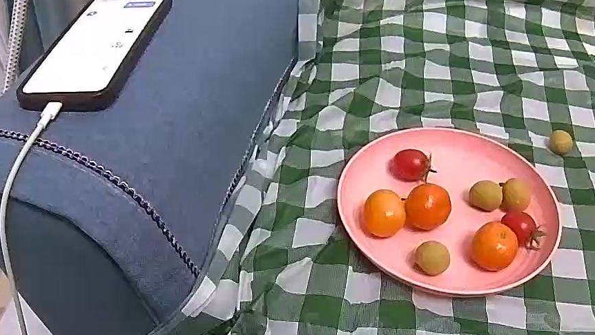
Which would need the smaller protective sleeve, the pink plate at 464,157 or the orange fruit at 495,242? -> the orange fruit
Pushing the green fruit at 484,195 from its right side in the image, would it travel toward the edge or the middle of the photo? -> the middle
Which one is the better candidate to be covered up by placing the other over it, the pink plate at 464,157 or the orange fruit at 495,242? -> the orange fruit
